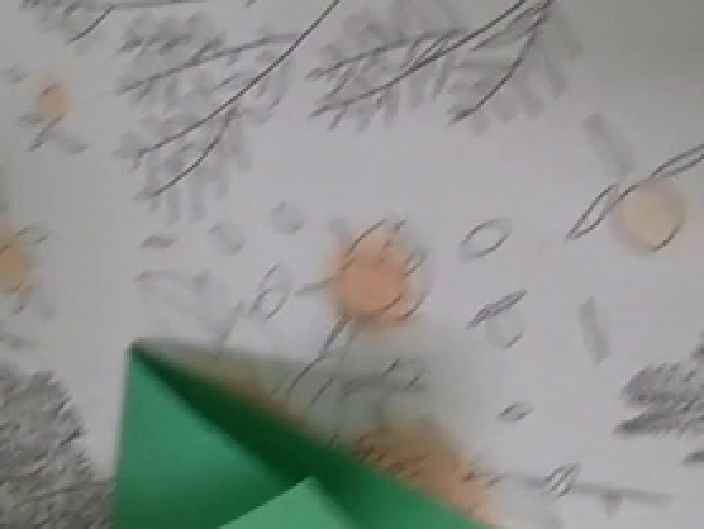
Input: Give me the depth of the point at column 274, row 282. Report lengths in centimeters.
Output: 18.2
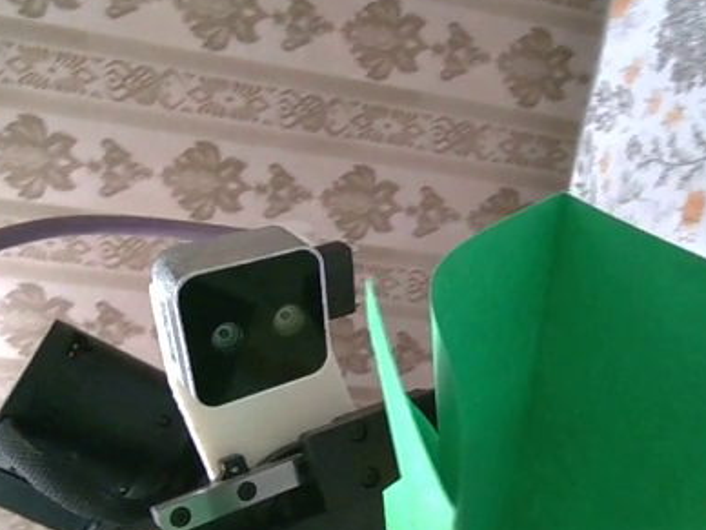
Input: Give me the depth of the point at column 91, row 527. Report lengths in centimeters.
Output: 27.1
